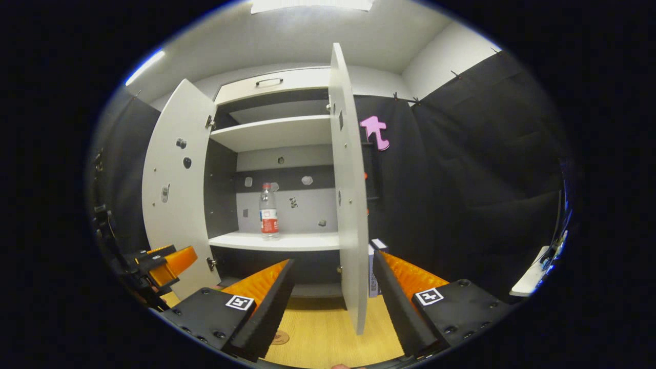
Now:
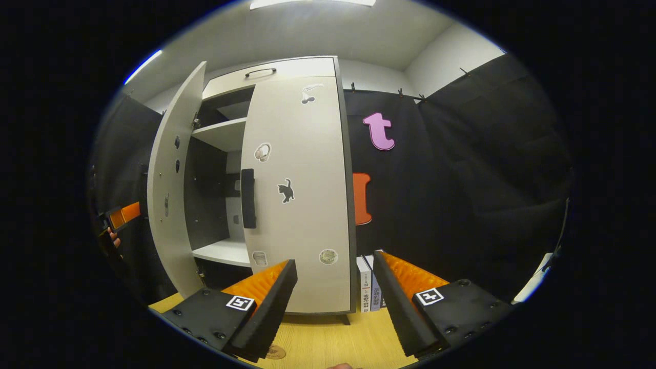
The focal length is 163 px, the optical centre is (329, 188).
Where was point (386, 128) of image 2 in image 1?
[382, 130]
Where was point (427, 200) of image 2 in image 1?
[423, 196]
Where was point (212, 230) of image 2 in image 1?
[224, 222]
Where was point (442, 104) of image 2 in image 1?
[435, 106]
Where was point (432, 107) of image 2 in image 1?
[425, 109]
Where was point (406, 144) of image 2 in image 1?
[400, 144]
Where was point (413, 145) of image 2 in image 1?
[407, 145]
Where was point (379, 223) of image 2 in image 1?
[377, 216]
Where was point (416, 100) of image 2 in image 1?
[410, 103]
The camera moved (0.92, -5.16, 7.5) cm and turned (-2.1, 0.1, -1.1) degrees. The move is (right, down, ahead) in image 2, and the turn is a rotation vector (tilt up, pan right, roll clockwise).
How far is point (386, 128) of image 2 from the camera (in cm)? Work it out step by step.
In image 1: (382, 130)
Lens distortion: too large to triangulate
Depth ≈ 94.2 cm
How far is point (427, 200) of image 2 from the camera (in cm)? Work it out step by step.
In image 1: (423, 196)
Lens distortion: too large to triangulate
Depth ≈ 89.8 cm
